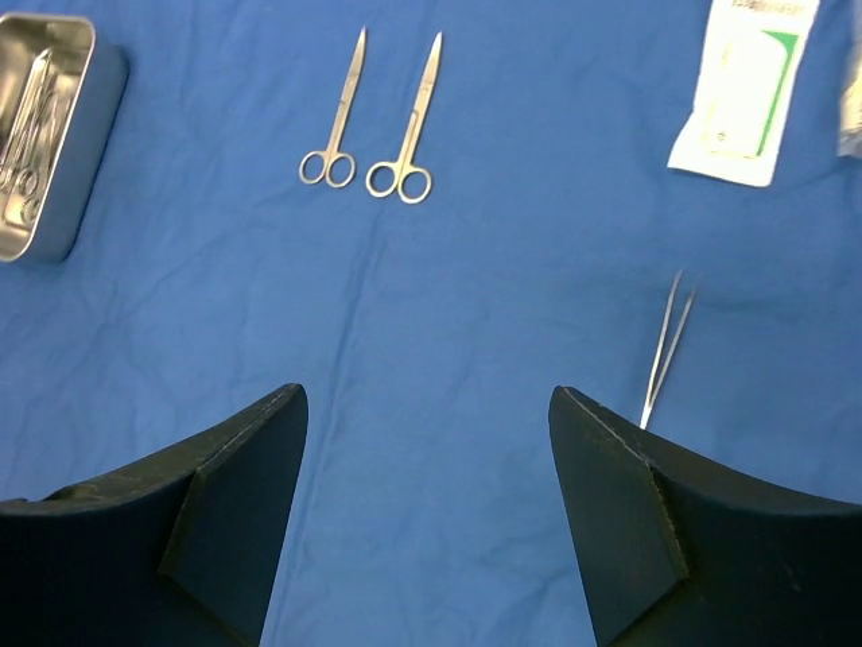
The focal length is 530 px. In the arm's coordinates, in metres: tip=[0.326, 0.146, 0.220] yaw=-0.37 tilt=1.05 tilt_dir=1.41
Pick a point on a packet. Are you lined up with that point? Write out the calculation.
Packet: at (729, 140)
Where the gripper would land if lowered straight down: (534, 396)
Offset right in the picture ≈ 0.126 m
Offset up in the picture ≈ 0.158 m
Picture right, in the arm's axes = (cos(yaw), sin(yaw)) = (cos(-0.37), sin(-0.37)) = (0.932, -0.362)
Picture up, in the arm's axes = (-sin(yaw), cos(yaw)) = (0.362, 0.932)
Move = offset right × picture right + offset up × picture up = 0.126 × (0.932, -0.362) + 0.158 × (0.362, 0.932) = (0.175, 0.102) m
Target = tip + move = (0.326, 0.146) + (0.175, 0.102) = (0.501, 0.248) m
Length of the move = √(0.175² + 0.102²) = 0.203 m
Lined up (within 0.02 m)? 0.203 ≥ 0.02, so no
